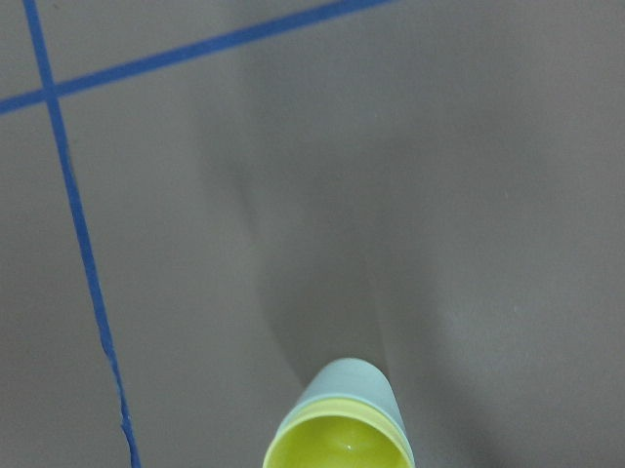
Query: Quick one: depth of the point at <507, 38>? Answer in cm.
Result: about 29.0 cm
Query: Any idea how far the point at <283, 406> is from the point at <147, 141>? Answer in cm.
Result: about 22.0 cm
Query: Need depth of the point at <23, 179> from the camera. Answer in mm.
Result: about 352 mm
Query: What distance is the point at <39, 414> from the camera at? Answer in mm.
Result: about 366 mm
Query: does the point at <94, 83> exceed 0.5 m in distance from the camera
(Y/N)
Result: N
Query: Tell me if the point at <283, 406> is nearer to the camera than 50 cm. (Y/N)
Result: Y
